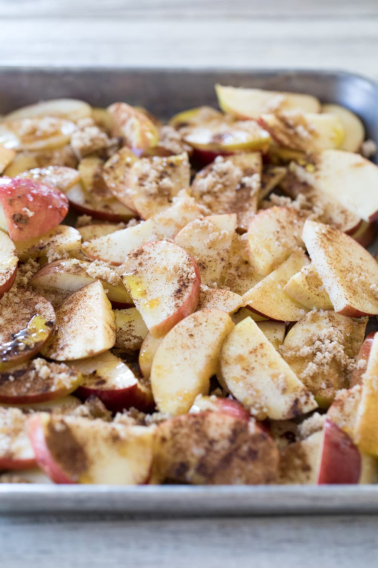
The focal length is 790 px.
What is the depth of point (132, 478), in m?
0.382
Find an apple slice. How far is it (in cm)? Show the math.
Location: (214, 450)
Endpoints: (156, 445), (278, 457)
Apparent size = sqrt((278 - 156)^2 + (457 - 445)^2) = 123 px
Real size: about 6.0 cm
Depth = focal length * real size / apparent size = 790 * 6.0 / 123 = 38.5 cm
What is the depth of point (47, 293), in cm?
47.6
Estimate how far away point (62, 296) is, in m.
0.476
